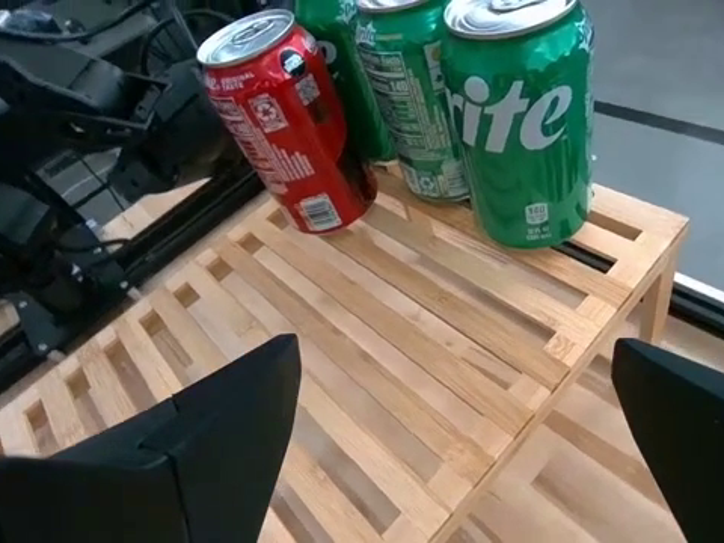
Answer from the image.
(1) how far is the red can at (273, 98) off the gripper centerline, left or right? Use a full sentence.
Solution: Taken left-right from the claw, the red can at (273, 98) is located 8.7 cm to the left.
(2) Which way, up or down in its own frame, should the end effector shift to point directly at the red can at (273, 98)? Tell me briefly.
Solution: Go up.
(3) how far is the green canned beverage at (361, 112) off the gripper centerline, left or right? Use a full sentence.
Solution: Taken left-right from the claw, the green canned beverage at (361, 112) is located 5.1 cm to the left.
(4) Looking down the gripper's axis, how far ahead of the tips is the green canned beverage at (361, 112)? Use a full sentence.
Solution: The fingertips would draw level with the green canned beverage at (361, 112) after a forward move of 22.8 cm.
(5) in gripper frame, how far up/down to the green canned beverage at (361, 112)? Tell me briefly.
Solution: It's 4.2 cm up.
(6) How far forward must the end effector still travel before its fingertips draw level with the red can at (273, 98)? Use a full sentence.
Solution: The forward offset of the red can at (273, 98) from the gripper's fingertips along the gripper's pointing direction is 16.4 cm.
